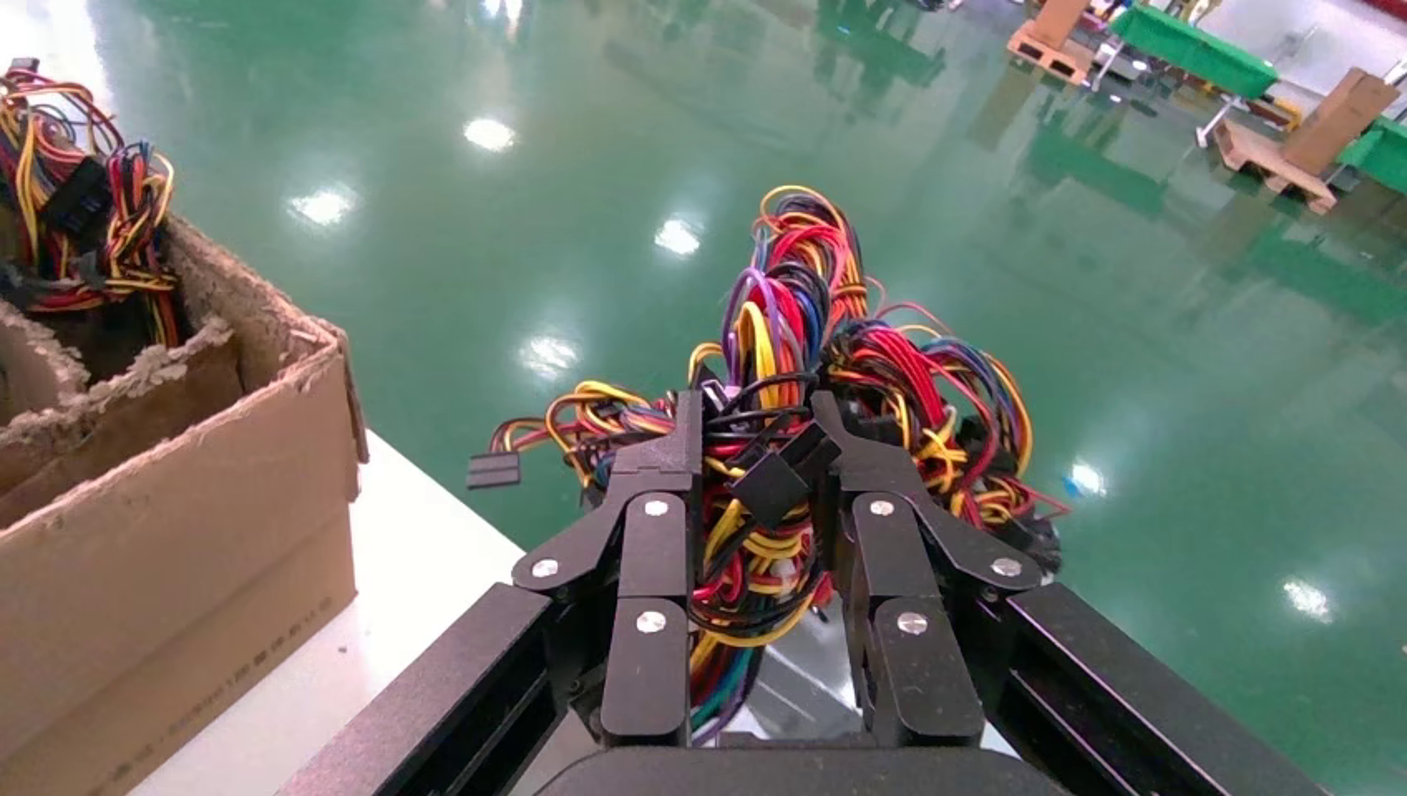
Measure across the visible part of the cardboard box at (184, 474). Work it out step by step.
Physical size ≈ 32.0 cm
Edges: (184, 224), (184, 745)
Size in the image = 745 - 224 = 521 px
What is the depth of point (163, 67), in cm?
204.1
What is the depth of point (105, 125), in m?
0.449
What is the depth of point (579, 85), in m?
2.740
